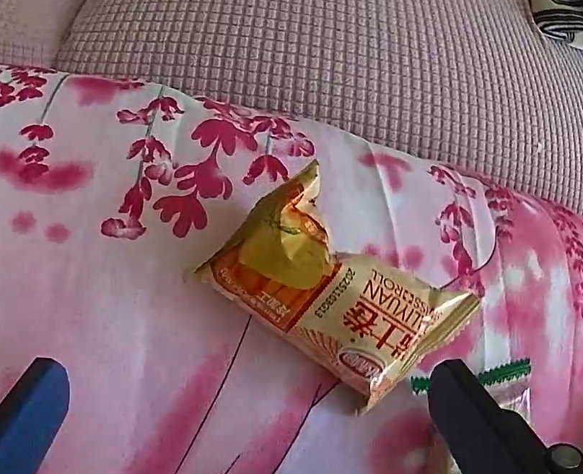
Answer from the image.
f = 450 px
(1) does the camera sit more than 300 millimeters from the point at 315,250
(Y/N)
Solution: N
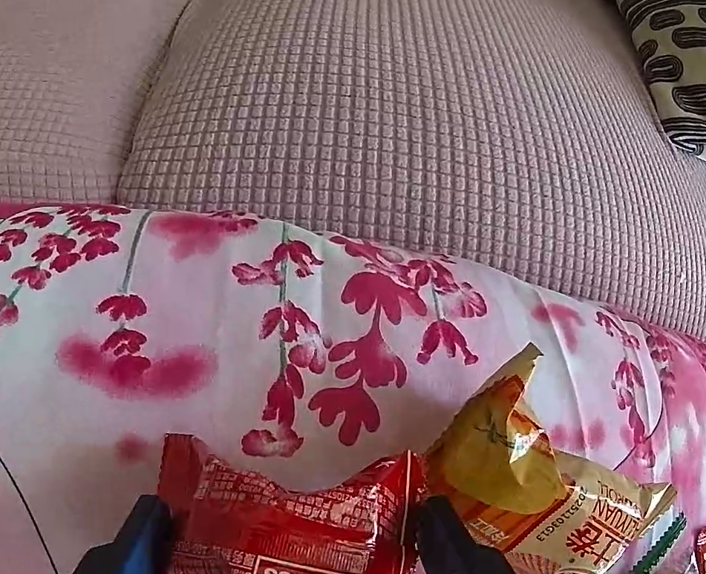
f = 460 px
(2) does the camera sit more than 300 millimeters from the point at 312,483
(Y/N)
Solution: N
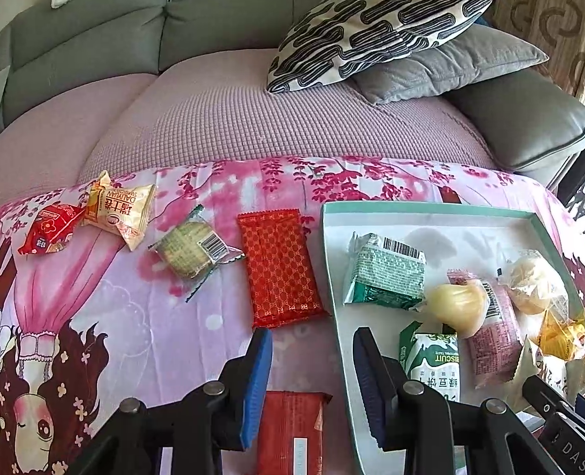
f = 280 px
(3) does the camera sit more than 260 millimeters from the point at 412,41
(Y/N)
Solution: Y
